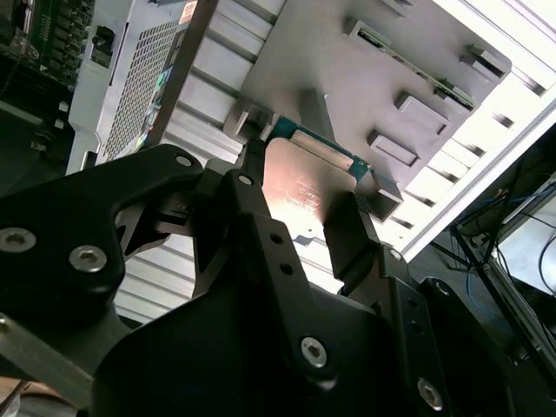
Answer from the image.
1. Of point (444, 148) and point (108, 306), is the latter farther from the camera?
No.
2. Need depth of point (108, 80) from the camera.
Approximately 187 mm.
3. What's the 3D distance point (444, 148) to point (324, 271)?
Approximately 226 mm.
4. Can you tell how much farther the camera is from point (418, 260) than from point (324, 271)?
Approximately 1070 mm.
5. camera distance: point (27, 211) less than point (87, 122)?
Yes.
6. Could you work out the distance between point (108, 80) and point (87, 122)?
Approximately 30 mm.
